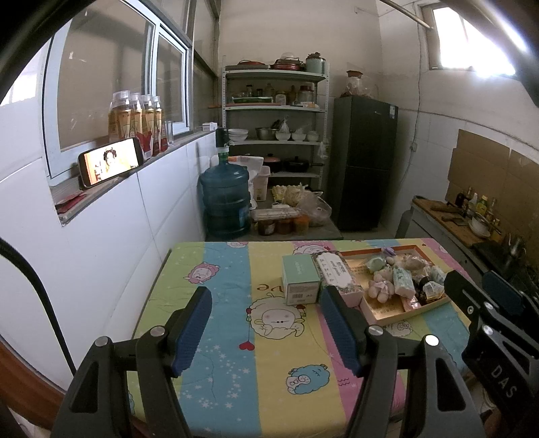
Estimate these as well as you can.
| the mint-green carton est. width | 0.073m |
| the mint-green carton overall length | 0.106m |
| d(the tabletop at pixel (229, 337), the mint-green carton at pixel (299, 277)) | 0.175m |
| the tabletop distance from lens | 0.347m |
